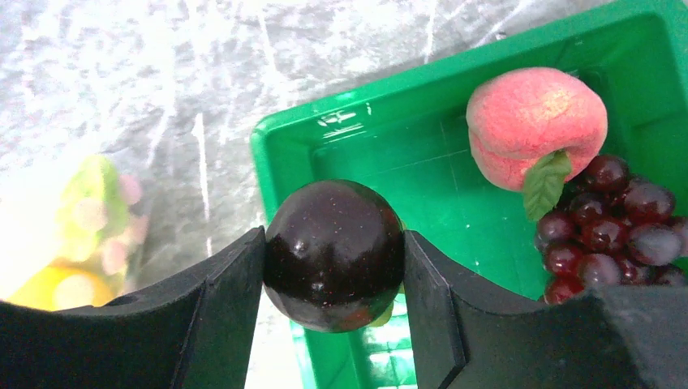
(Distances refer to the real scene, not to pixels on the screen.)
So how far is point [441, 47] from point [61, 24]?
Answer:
About 0.400m.
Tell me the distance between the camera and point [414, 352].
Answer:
Maybe 0.116m.
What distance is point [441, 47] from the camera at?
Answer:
I'd estimate 0.260m.
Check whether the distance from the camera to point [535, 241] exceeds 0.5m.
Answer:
no
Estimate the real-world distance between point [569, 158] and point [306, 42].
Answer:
Roughly 0.214m in a straight line.
